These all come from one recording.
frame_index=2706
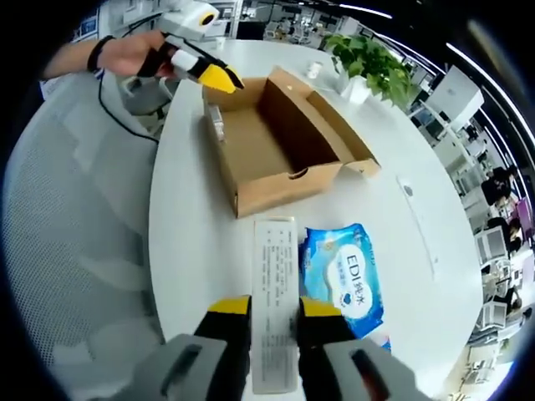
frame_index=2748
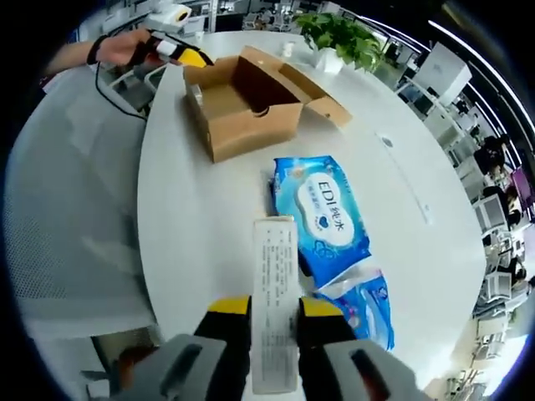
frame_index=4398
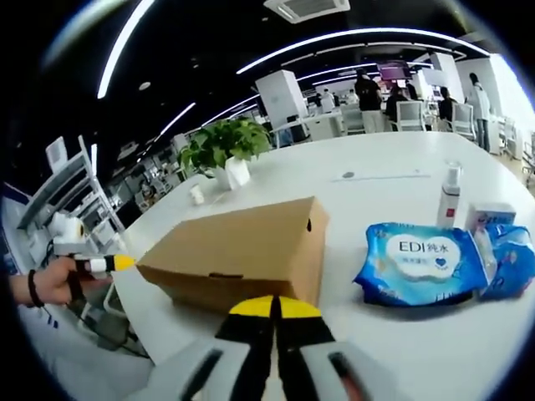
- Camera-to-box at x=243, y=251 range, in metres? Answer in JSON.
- {"estimate_m": 0.166}
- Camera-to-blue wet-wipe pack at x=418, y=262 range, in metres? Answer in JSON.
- {"estimate_m": 0.146}
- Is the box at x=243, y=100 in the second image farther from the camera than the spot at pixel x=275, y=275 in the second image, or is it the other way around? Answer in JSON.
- {"estimate": "box at x=243, y=100 in the second image"}
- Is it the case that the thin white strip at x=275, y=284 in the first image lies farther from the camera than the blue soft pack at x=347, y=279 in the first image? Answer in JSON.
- {"estimate": false}
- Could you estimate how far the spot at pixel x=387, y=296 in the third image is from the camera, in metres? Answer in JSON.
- {"estimate_m": 0.142}
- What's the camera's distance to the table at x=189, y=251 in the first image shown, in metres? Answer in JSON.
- {"estimate_m": 0.225}
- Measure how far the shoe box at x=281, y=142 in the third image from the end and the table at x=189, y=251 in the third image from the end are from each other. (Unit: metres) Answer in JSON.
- {"estimate_m": 0.269}
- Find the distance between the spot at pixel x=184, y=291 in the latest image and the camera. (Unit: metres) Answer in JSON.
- {"estimate_m": 0.201}
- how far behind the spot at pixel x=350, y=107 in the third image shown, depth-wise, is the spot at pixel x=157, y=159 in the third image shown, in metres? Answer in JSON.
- {"estimate_m": 2.838}
